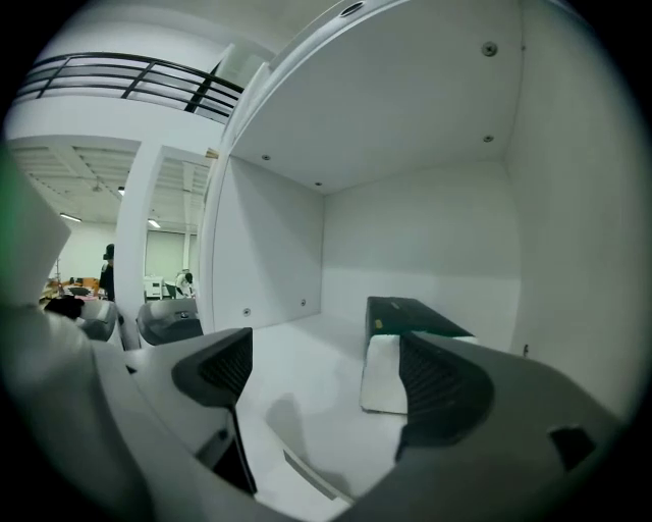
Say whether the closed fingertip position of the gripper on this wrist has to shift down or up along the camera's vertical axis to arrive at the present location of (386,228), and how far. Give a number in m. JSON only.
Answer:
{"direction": "up", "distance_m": 0.105}

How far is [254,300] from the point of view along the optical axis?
24.8 centimetres

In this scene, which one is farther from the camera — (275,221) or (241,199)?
(275,221)

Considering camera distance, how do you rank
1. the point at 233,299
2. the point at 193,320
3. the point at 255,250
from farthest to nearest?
1. the point at 193,320
2. the point at 255,250
3. the point at 233,299

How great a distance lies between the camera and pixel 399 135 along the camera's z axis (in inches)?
6.37

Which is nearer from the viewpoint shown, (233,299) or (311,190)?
(233,299)

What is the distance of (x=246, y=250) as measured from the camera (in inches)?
9.40

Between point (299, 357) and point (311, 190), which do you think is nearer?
point (299, 357)

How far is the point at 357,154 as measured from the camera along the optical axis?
0.705ft

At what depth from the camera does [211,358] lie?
0.044 meters

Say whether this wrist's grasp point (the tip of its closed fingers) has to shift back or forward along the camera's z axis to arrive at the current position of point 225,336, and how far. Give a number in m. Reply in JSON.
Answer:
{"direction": "back", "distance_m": 0.044}

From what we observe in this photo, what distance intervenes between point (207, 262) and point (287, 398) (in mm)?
204

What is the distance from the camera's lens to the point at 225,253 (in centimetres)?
21.4

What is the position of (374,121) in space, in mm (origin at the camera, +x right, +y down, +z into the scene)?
(57, -165, 147)

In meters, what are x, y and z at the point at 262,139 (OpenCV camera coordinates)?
(-0.094, -0.170, 0.181)

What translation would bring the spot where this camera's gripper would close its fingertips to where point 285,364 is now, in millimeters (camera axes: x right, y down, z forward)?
(-44, 77, 55)

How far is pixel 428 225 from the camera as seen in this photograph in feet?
0.725

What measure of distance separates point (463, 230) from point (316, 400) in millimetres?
283

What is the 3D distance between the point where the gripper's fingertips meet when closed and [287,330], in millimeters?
180

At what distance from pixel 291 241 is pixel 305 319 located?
17.1 cm

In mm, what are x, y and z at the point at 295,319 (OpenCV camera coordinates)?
(-67, 134, 313)

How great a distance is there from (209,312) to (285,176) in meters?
0.283

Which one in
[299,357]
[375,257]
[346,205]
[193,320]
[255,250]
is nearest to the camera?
[299,357]

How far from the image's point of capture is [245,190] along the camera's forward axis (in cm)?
23.3

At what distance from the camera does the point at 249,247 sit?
9.57 inches

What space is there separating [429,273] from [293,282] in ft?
0.824

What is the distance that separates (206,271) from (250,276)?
0.232 ft
